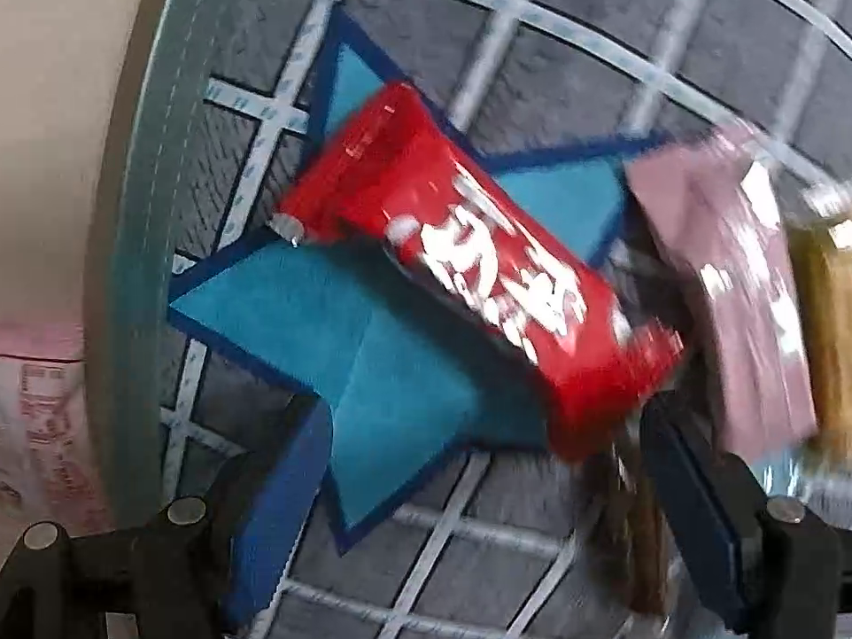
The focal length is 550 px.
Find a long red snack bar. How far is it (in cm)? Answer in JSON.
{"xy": [387, 179], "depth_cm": 10.7}
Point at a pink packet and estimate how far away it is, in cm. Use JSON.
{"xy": [707, 198], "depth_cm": 12.3}
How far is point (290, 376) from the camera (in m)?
0.13
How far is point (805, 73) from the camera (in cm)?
12.3
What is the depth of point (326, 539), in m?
0.14
